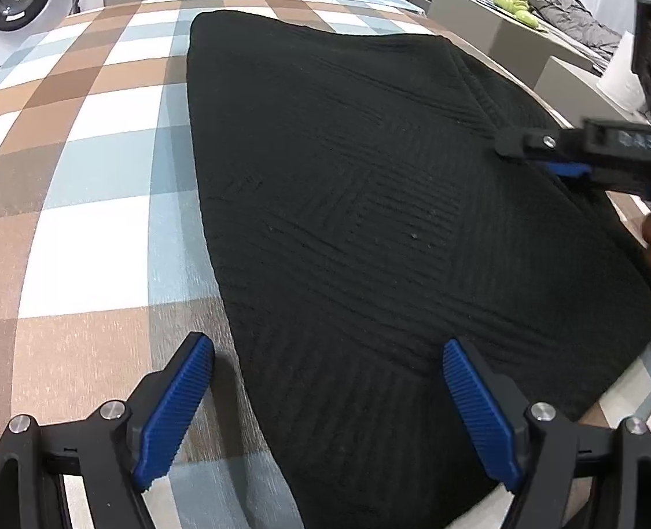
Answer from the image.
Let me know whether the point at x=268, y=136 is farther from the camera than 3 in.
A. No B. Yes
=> B.
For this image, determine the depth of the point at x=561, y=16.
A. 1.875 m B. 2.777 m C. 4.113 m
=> A.
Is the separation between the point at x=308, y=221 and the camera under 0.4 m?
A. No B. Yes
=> B.
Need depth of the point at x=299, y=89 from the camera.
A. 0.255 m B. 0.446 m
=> A.
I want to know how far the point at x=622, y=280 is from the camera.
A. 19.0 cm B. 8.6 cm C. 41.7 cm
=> A.
